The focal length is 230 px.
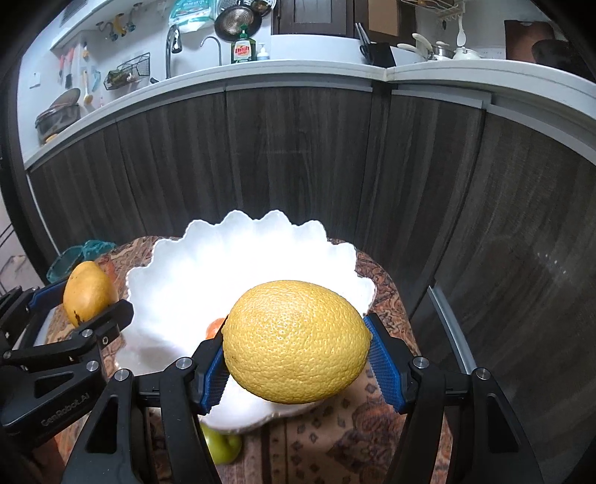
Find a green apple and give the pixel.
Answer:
(221, 447)

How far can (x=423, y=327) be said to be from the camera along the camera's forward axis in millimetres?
414

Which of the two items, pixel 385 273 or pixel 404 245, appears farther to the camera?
pixel 404 245

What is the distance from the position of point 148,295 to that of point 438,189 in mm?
476

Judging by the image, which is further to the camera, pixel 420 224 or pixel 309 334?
pixel 420 224

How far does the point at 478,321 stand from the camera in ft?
0.827

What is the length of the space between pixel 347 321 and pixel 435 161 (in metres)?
0.396

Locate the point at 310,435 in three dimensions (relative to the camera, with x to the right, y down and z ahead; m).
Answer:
(0.008, 0.163, 0.162)

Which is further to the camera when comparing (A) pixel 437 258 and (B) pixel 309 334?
(A) pixel 437 258

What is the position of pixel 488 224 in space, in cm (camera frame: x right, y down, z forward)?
(25.2, -4.3, 23.3)

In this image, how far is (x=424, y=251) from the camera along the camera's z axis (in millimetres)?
409

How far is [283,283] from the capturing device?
0.089 m

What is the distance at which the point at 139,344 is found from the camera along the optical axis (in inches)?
7.41

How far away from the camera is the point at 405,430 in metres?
0.044

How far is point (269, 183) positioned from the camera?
661 millimetres

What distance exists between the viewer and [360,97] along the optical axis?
0.498 metres

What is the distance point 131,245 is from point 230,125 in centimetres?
40.5

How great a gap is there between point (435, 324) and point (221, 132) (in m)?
0.697

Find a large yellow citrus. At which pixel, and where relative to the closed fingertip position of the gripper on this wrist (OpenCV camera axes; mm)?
(295, 341), offset (-3, -9, -58)
